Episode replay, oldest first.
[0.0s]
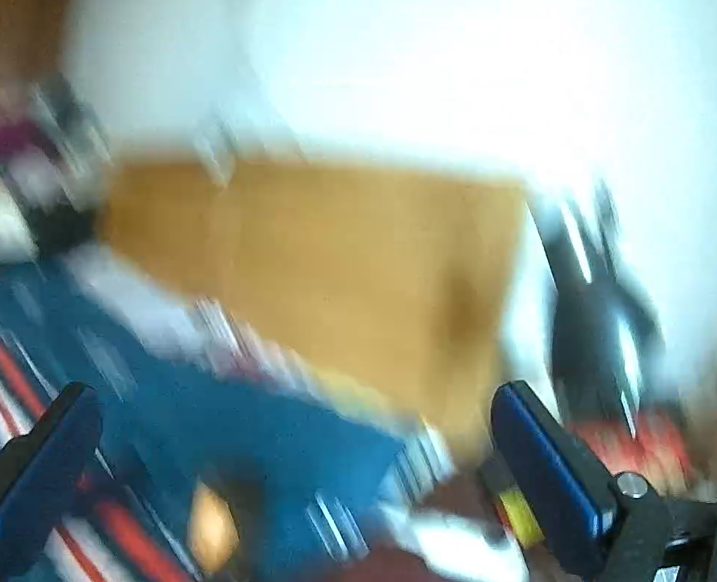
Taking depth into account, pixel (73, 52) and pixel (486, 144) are 196.6 cm apart.
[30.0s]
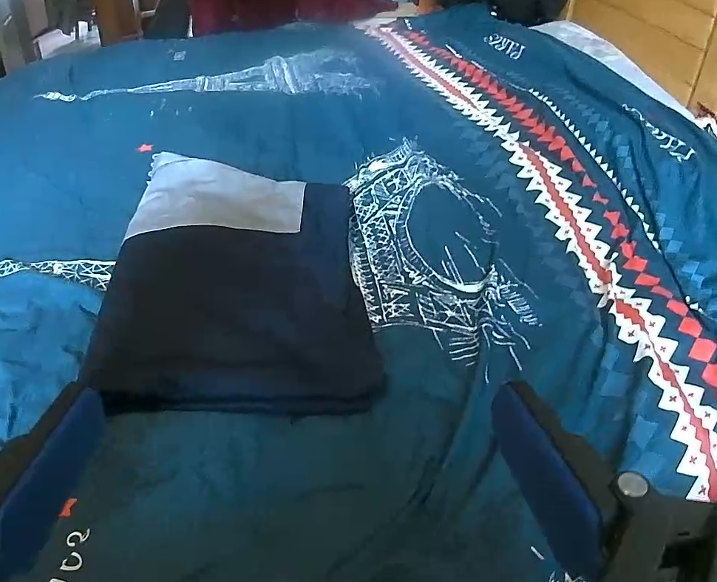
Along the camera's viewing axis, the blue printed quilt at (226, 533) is 27.1 cm out.
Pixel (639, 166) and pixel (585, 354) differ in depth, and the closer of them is pixel (585, 354).
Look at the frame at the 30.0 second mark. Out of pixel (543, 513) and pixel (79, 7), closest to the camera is pixel (543, 513).
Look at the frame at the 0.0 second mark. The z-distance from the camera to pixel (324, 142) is 101.1 cm.
